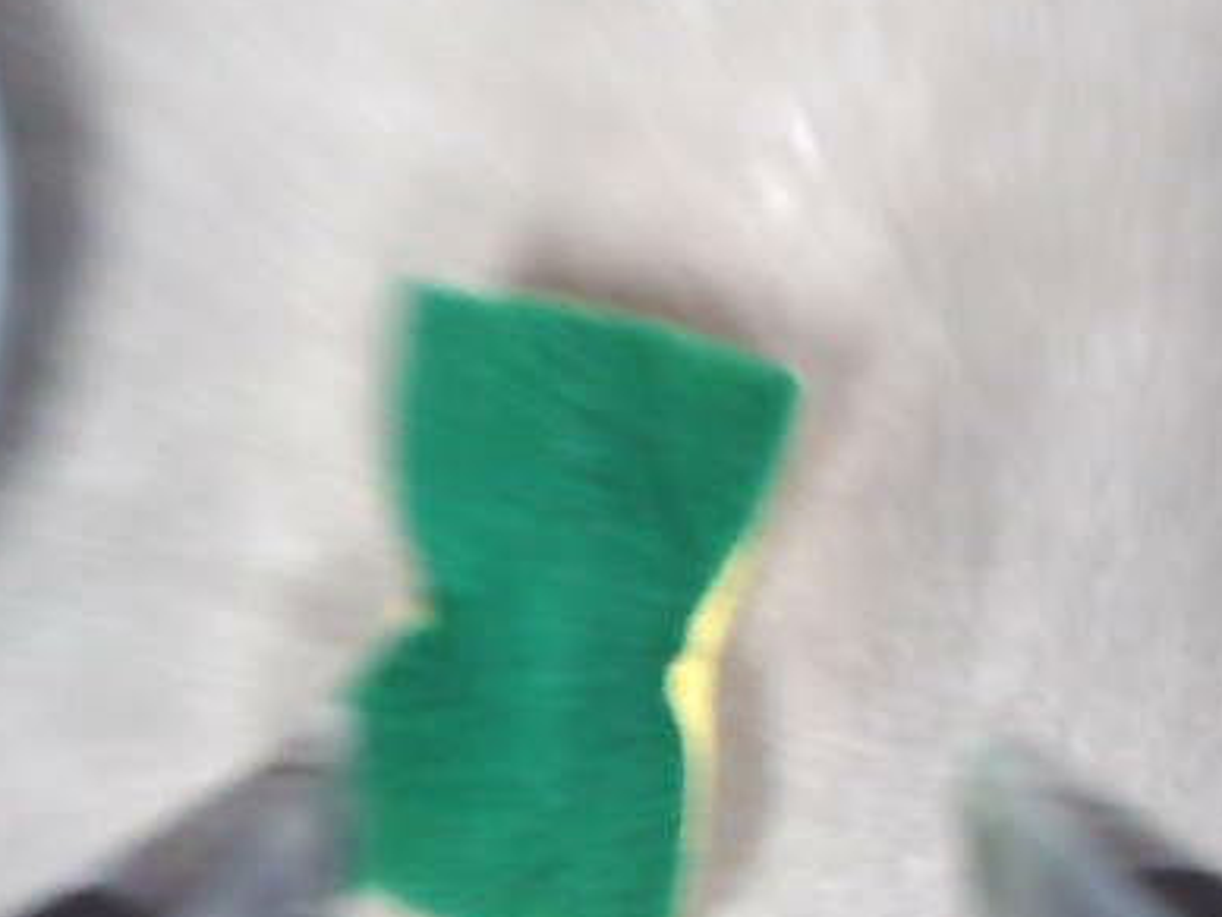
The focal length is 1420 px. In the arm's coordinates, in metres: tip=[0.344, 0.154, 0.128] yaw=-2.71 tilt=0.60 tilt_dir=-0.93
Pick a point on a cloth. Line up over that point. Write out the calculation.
Cloth: pixel (559, 616)
Where the gripper would land: (746, 772)
Offset right in the image ≈ -0.026 m
Offset up in the image ≈ 0.023 m
Image right, in the arm's axes = (cos(yaw), sin(yaw)) = (cos(-2.71), sin(-2.71)) = (-0.908, -0.418)
Image up, in the arm's axes = (-sin(yaw), cos(yaw)) = (0.418, -0.908)
Move = offset right * image right + offset up * image up = -0.026 * (-0.908, -0.418) + 0.023 * (0.418, -0.908) = (0.033, -0.010) m
Goal = tip + move = (0.344, 0.154) + (0.033, -0.010) = (0.377, 0.144) m
Distance to move = sqrt(0.033^2 + (-0.010)^2) = 0.034 m
Lined up to begin with (within 0.02 m)? 0.034 >= 0.02, so no
